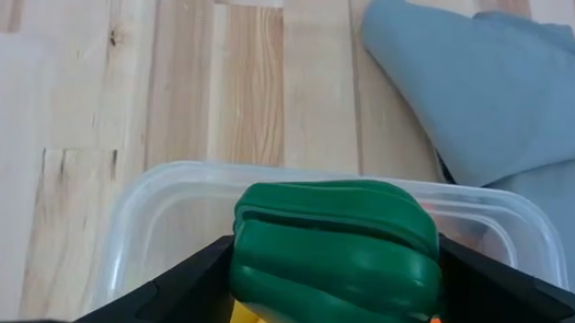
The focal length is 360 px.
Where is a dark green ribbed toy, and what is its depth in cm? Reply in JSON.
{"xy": [335, 277], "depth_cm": 7.8}
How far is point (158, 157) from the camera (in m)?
0.197
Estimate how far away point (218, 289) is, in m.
0.086
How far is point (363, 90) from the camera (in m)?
0.221
